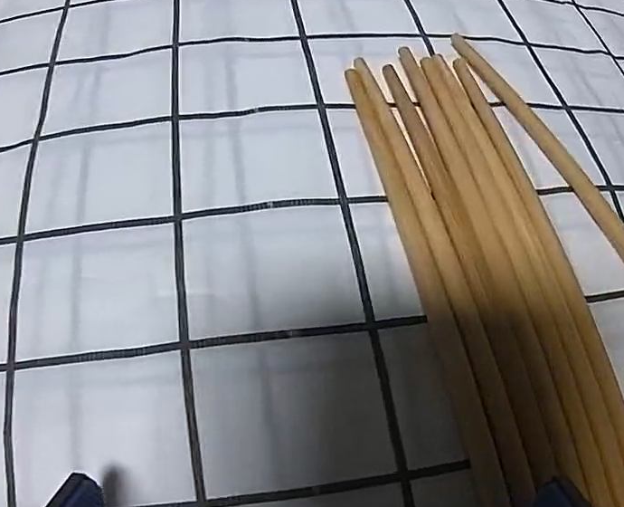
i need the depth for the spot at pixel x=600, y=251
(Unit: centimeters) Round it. Looks like 16 cm.
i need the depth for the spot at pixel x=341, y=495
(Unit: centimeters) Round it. Looks like 12 cm.
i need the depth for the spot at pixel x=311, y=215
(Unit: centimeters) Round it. Looks like 15 cm.
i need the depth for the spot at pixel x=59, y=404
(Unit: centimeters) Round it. Looks like 12 cm.
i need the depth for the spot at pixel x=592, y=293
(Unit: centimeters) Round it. Looks like 15 cm.
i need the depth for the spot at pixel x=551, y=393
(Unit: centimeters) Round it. Looks like 13 cm.
